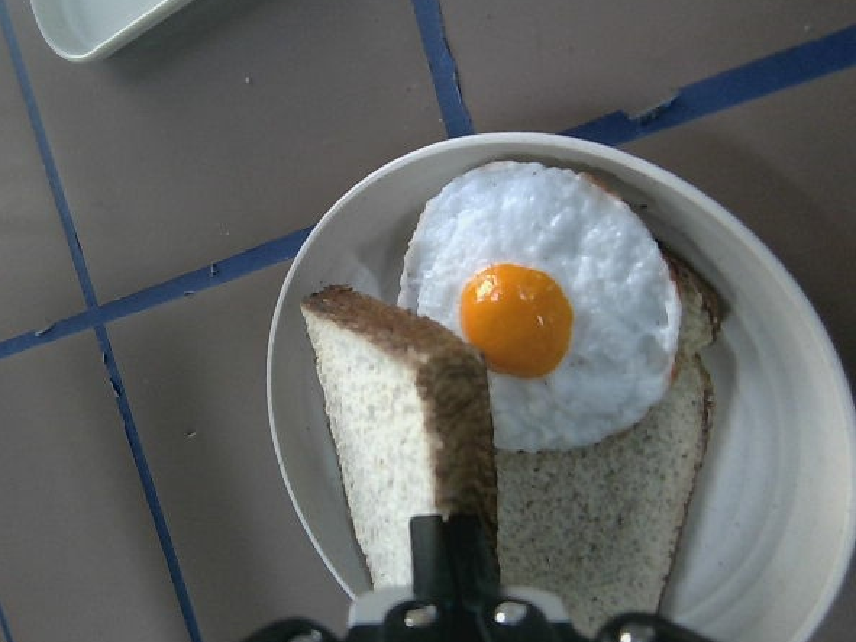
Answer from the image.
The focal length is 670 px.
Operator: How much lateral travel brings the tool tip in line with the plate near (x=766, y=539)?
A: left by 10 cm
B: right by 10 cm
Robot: B: right by 10 cm
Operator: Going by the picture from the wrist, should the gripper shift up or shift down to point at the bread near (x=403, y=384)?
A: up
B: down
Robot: A: up
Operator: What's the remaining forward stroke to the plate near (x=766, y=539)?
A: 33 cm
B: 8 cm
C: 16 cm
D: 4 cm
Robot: D: 4 cm
